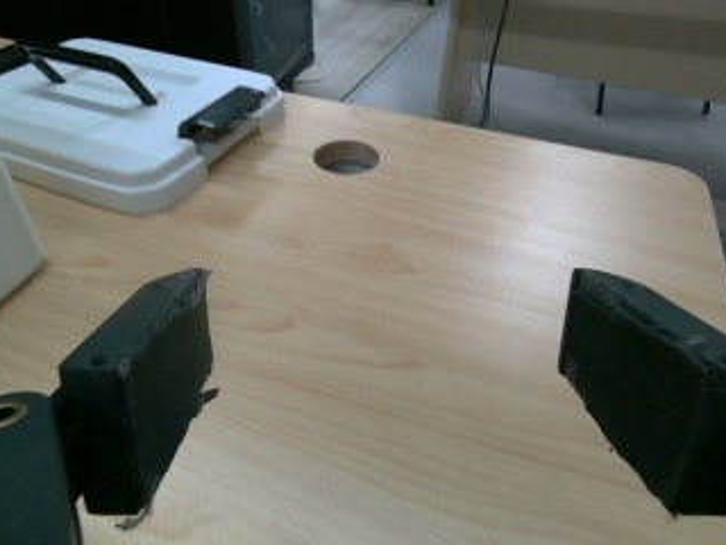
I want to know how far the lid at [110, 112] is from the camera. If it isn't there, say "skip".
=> 34.9 cm.
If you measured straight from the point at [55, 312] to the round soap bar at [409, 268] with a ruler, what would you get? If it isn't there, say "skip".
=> skip
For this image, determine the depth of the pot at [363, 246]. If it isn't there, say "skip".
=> skip
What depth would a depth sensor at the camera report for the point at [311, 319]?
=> 25.0 cm.
